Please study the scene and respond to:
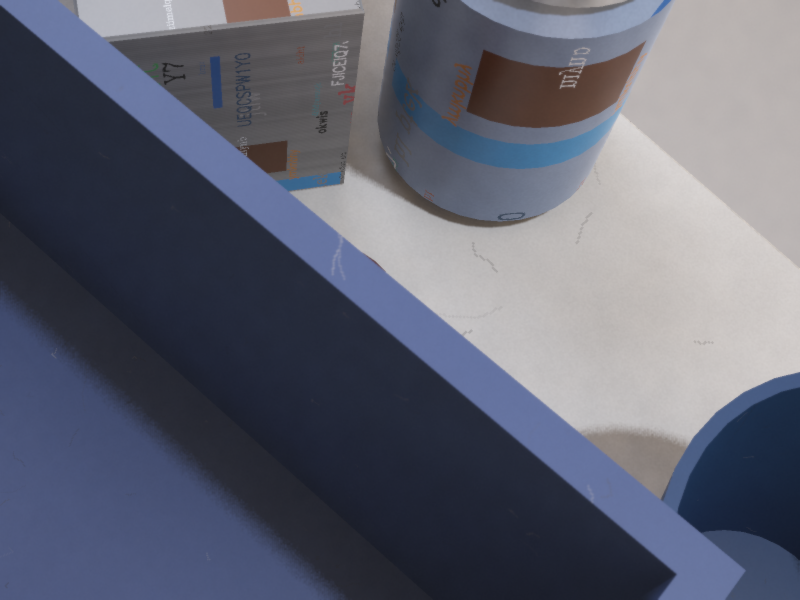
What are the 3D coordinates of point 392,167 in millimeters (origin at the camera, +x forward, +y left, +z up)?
(331, 2, 37)

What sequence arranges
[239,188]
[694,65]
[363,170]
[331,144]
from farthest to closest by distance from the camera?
[694,65]
[363,170]
[331,144]
[239,188]

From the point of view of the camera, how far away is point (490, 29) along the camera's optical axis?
0.817ft

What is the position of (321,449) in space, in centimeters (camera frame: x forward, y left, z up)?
(25.3, 1.7, -3.2)

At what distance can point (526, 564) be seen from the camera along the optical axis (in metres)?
0.212

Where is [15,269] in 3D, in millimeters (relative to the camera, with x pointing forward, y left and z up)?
(302, 99, 8)

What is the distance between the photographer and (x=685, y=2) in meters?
1.272

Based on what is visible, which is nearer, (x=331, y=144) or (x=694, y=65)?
(x=331, y=144)

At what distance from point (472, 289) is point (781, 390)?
4.13 inches

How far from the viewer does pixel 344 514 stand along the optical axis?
280mm

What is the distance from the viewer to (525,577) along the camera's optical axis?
0.713 feet

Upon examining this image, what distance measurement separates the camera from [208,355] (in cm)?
26.3

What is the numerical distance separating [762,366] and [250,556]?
0.146 metres

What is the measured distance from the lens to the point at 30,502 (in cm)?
27.8

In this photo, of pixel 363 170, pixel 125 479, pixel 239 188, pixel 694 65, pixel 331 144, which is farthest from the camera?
pixel 694 65

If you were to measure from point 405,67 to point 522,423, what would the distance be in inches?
5.34

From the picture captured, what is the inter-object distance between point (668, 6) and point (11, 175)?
0.154 metres

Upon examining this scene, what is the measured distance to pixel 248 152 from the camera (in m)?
0.300

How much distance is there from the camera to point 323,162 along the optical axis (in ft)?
1.027

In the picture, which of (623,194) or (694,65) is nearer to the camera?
(623,194)

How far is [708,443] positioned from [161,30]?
0.464 feet
